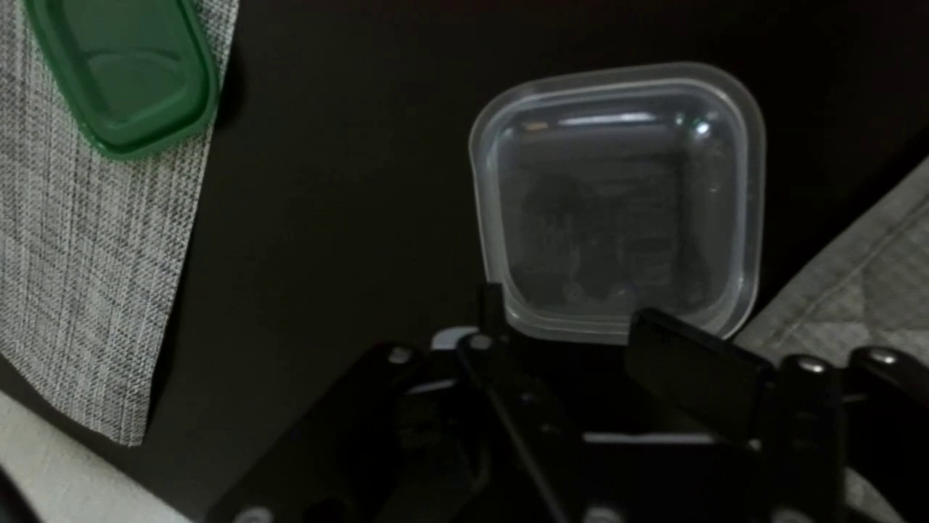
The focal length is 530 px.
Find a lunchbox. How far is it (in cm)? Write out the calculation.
Position in the image: (617, 203)
Opposite edges: (477, 215), (763, 196)
Size in the image = √((763 − 477)² + (215 − 196)²) = 287 px
True size ≈ 9.5 cm
Depth = focal length × true size / size in the image = 530 × 9.5 / 287 = 17.5 cm
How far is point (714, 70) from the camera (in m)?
0.158
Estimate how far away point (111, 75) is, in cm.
23.8
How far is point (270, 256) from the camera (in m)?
0.246
